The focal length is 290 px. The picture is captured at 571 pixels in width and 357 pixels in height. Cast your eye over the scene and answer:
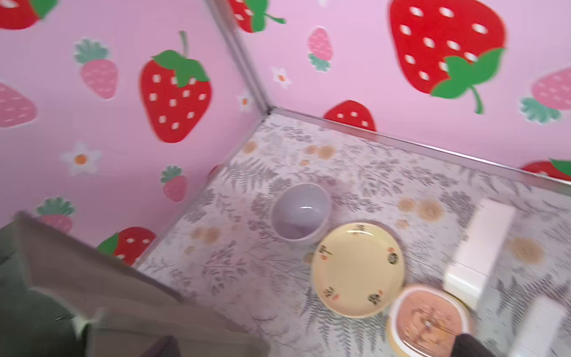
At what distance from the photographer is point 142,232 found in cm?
72.9

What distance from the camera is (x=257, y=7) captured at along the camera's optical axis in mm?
638

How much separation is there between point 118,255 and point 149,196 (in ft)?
0.461

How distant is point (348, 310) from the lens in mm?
435

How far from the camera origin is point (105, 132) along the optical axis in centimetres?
61.5

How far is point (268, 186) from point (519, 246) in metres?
0.480

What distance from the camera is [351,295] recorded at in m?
0.448

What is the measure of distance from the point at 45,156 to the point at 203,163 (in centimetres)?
31.7

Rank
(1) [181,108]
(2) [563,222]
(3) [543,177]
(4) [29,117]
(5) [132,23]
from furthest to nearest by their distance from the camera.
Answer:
(1) [181,108]
(5) [132,23]
(4) [29,117]
(3) [543,177]
(2) [563,222]

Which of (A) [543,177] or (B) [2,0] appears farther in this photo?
(B) [2,0]

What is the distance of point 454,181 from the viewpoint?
50.2 cm

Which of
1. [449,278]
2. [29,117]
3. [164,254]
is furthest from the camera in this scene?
[164,254]

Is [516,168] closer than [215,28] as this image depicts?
Yes

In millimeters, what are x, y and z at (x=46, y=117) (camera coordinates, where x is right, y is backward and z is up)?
(-403, -547, 96)

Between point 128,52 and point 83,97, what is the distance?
4.59 inches

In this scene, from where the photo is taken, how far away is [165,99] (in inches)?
26.81

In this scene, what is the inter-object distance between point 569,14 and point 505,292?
33.5 cm

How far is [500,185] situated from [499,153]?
60 millimetres

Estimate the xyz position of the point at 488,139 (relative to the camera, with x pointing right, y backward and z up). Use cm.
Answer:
(36.4, -48.5, 6.5)

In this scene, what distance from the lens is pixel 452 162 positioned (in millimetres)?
526

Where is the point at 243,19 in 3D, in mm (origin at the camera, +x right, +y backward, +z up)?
(-92, -693, 339)

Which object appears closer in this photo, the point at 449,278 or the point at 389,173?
the point at 449,278

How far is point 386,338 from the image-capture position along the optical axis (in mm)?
398
